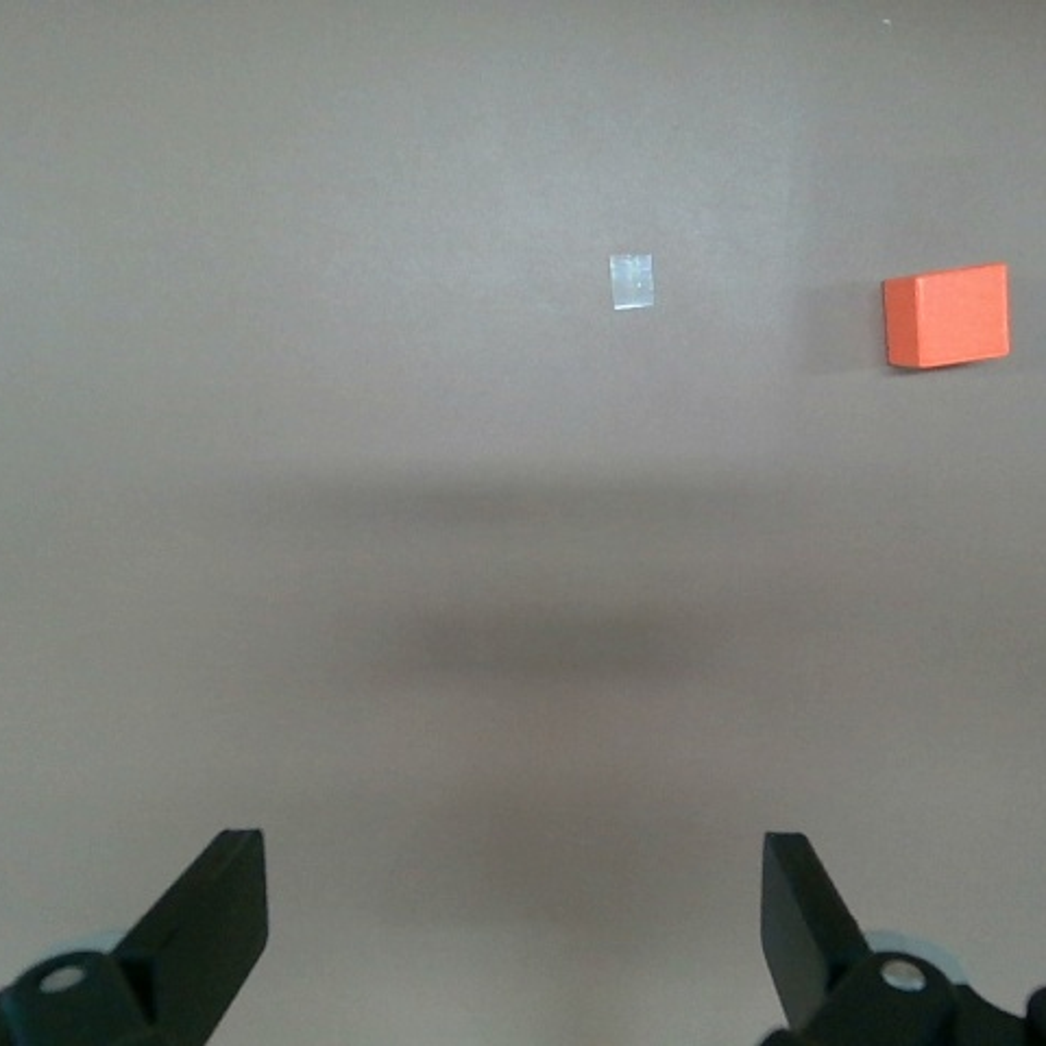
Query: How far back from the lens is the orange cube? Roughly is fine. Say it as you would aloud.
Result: Four hundred fifty millimetres
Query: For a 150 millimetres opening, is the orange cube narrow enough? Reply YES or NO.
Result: YES
